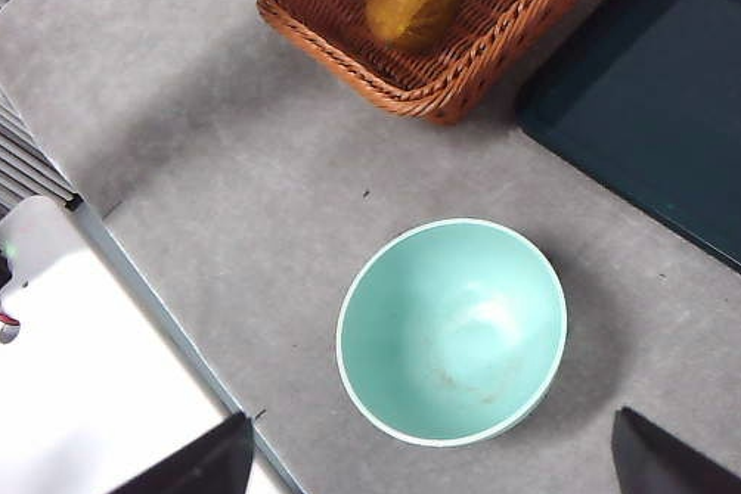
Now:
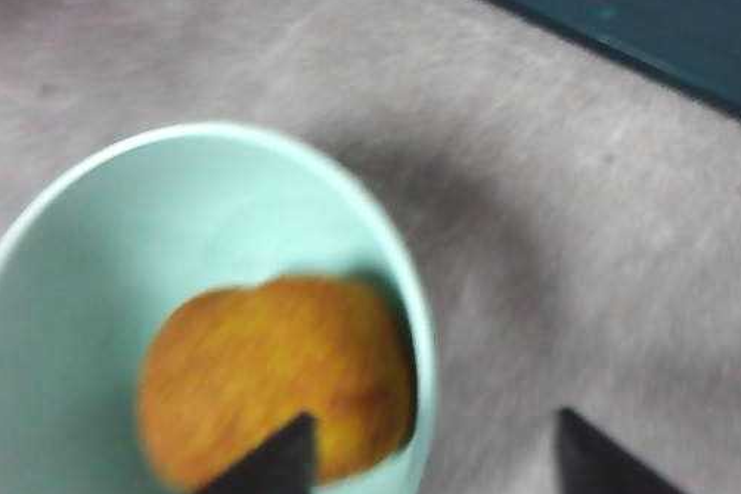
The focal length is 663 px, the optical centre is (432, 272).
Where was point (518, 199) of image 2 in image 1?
[612, 287]
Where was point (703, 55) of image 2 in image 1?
[715, 233]
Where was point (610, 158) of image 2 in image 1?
[662, 274]
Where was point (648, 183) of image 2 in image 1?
[680, 289]
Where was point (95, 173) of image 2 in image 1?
[424, 233]
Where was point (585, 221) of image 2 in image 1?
[645, 303]
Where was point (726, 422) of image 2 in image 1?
[703, 410]
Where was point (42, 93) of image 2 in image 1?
[365, 195]
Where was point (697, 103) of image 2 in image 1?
[710, 256]
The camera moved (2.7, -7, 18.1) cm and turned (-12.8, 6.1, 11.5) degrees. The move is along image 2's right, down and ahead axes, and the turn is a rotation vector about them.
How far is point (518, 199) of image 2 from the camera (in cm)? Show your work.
Match in image 1: (612, 287)
Lens distortion: small
With the camera's turn undone = (612, 287) rotated by (12.8, -6.1, -11.5) degrees = (526, 110)
Disparity in y = 110 − 199 = -89 px
Pixels from centre = 110 − 272 = -162 px
Depth = (focal length × move down − pixels from centre × move ahead) ÷ disparity = (663 × (-7) − (-162) × 18.1) ÷ (-89) = (-4641 − (-2932.2)) ÷ (-89) = -1708.8 ÷ (-89) = 19.2 cm
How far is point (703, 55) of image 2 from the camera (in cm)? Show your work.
Match in image 1: (715, 233)
Lens distortion: small
With the camera's turn undone = (715, 233) rotated by (12.8, -6.1, -11.5) degrees = (618, 35)
Disparity in x = 618 − 703 = -85 px
Pixels from centre = 618 − 432 = 186 px
Depth = (focal length × move right − pixels from centre × move ahead) ÷ disparity = (663 × 2.7 − 186 × 18.1) ÷ (-85) = (1790.1 − 3366.6) ÷ (-85) = -1576.5 ÷ (-85) = 18.5 cm
